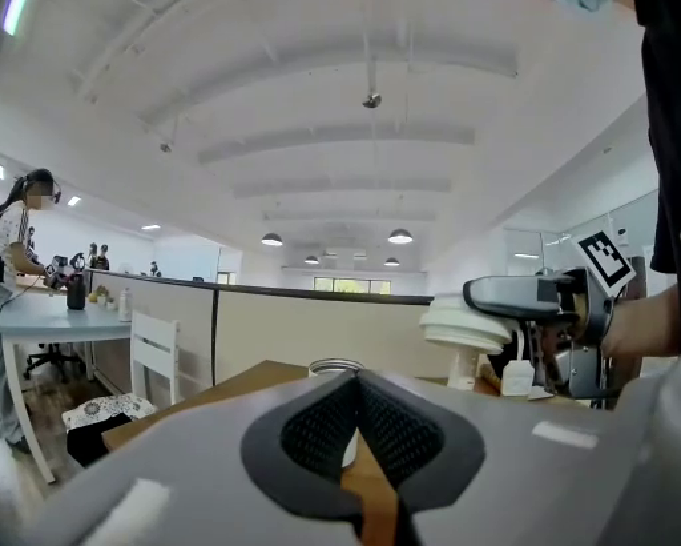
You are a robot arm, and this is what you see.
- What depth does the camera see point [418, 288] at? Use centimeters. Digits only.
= 578.6
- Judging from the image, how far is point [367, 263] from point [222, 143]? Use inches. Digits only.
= 189.6
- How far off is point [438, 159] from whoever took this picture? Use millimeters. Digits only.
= 3227
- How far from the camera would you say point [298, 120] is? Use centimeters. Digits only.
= 282.5
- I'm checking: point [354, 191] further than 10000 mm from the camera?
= No
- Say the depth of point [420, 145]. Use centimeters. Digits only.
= 303.4
